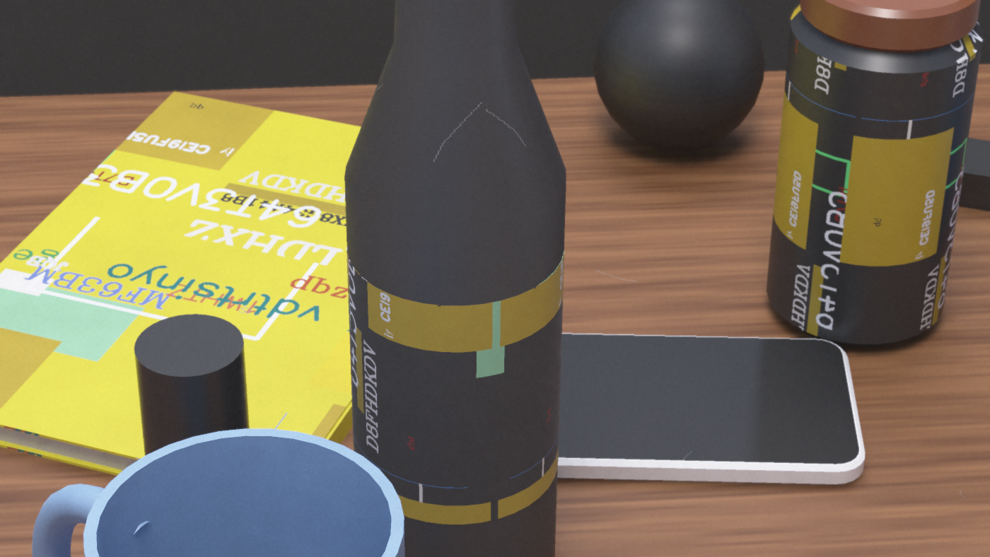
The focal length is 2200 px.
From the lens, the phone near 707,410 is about 724 mm away.
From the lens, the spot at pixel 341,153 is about 859 mm away.
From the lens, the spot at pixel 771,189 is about 857 mm away.
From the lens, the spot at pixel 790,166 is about 743 mm away.
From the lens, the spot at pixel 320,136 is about 870 mm away.
